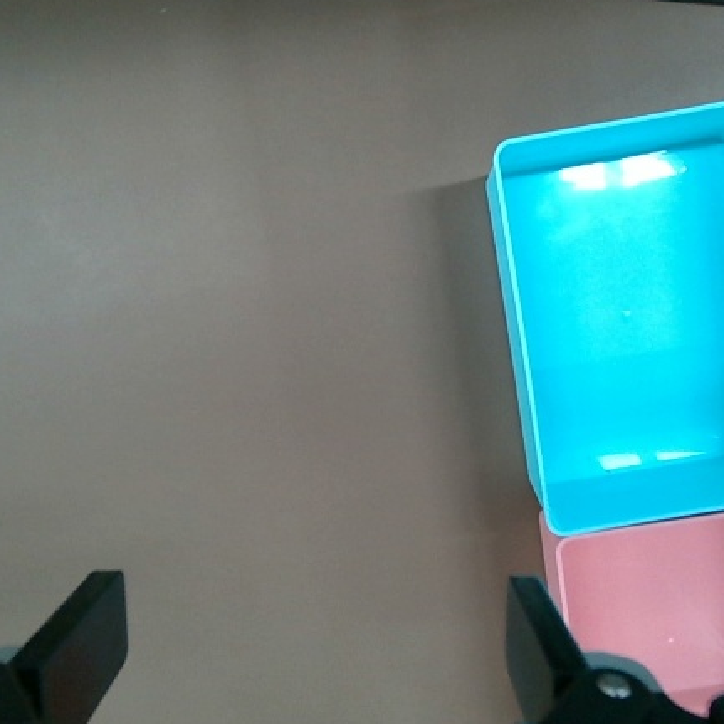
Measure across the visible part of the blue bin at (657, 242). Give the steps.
Real span ≈ 33.1 cm
Edges: (642, 116), (700, 513)
Span in pixels = √((700 - 642)² + (513 - 116)²) = 401 px
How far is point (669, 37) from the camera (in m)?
0.597
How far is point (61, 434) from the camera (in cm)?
64.4
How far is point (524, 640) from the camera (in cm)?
13.0
